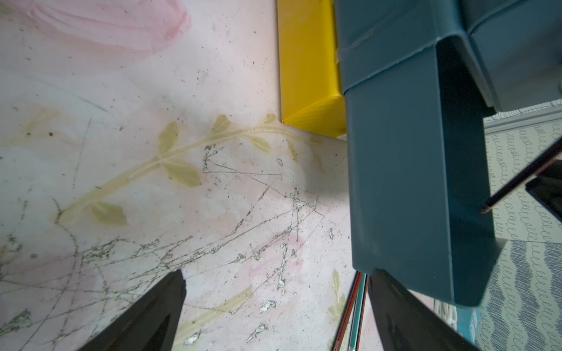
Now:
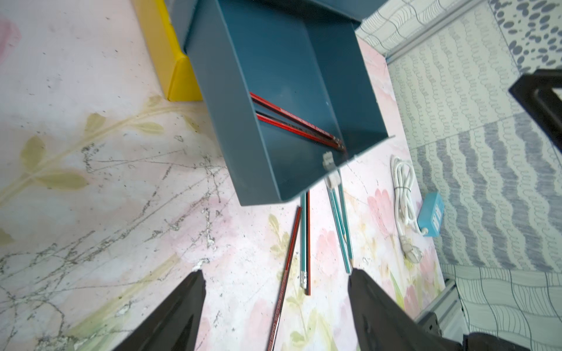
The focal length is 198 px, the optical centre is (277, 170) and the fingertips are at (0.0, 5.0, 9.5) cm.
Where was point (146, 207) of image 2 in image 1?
[239, 225]
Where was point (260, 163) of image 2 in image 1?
[432, 247]
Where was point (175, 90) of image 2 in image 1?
[297, 117]
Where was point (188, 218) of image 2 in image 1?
[269, 249]
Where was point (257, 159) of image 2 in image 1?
[425, 237]
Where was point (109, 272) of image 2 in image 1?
[192, 288]
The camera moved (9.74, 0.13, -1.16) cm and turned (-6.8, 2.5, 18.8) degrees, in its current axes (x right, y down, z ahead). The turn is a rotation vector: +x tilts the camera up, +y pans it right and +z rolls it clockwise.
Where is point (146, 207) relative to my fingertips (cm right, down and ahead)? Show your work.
Same point in image 1: (239, 225)
Lens distortion: small
With the camera's turn undone = (239, 225) rotated by (6.8, -2.5, -18.8) degrees = (247, 211)
Disparity in x = 247 - 146 = 101 px
Pixels from centre = 247 - 277 = -30 px
Depth = (focal length × move right - pixels from centre × move ahead) / disparity = (198 × 9.74 - (-30) × (-1.16)) / 101 = (1928.52 - 34.8) / 101 = 1893.72 / 101 = 18.7 cm
Right of the camera ≈ -12.3 cm
Down from the camera ≈ 3.3 cm
From the fingertips = (right, down, depth) - fingertips = (-12.3, 3.3, 18.7) - (0.0, 5.0, 9.5) = (-12.3, -1.7, 9.2) cm
Is that point where the fingertips would close? no
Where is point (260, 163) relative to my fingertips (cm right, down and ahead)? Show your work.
Same point in image 1: (432, 247)
Lens distortion: small
With the camera's turn undone = (432, 247) rotated by (6.8, -2.5, -18.8) degrees = (427, 171)
Disparity in x = 427 - 260 = 167 px
Pixels from centre = 427 - 277 = 150 px
Depth = (focal length × move right - pixels from centre × move ahead) / disparity = (198 × 9.74 - 150 × (-1.16)) / 167 = (1928.52 - (-174)) / 167 = 2102.52 / 167 = 12.6 cm
Right of the camera = (x - centre x) × depth / focal length = (260 - 277) × 12.6 / 198 = -1.1 cm
Down from the camera = (y - centre y) × depth / focal length = (163 - 170) × 12.6 / 198 = -0.4 cm
From the fingertips = (right, down, depth) - fingertips = (-1.1, -0.4, 12.6) - (0.0, 5.0, 9.5) = (-1.1, -5.4, 3.1) cm
Is that point where the fingertips would close? no
